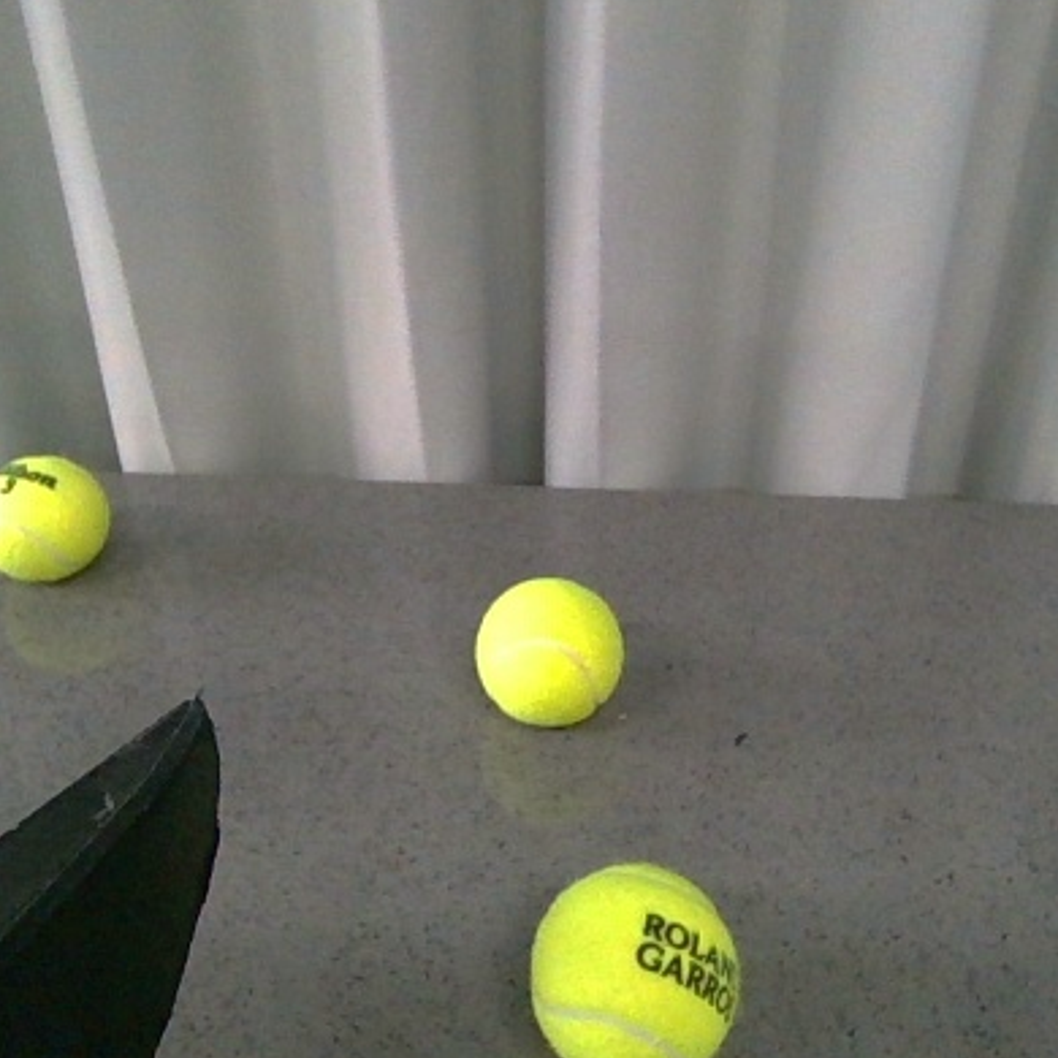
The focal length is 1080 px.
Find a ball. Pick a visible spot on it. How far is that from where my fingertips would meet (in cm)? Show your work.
Where the fingertips would meet: at (647, 738), depth ≈ 10.0 cm
Ball: at (636, 972), depth ≈ 33.0 cm
Ahead = object depth - fingertip depth = 33.0 - 10.0 = 23.0 cm
Right of the fingertips ≈ 1.5 cm
Down from the fingertips ≈ 12.4 cm
Distance = √(ahead² + right² + down²) = √(23.0² + 1.5² + 12.4²) = 26.2 cm
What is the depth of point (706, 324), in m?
0.668
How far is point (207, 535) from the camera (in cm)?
65.0
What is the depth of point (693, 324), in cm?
66.4
